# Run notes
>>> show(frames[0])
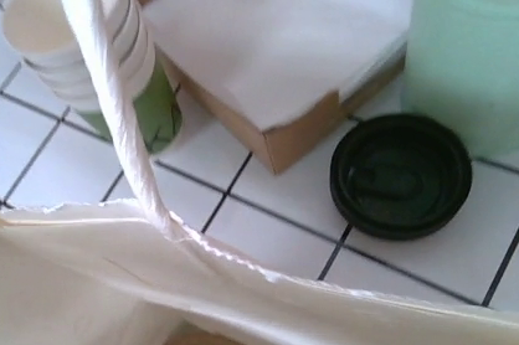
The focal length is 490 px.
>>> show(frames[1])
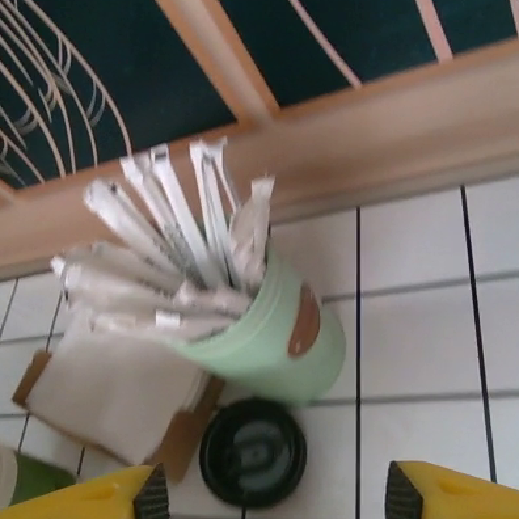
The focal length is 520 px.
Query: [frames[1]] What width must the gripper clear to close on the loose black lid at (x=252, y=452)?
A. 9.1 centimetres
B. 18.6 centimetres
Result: A
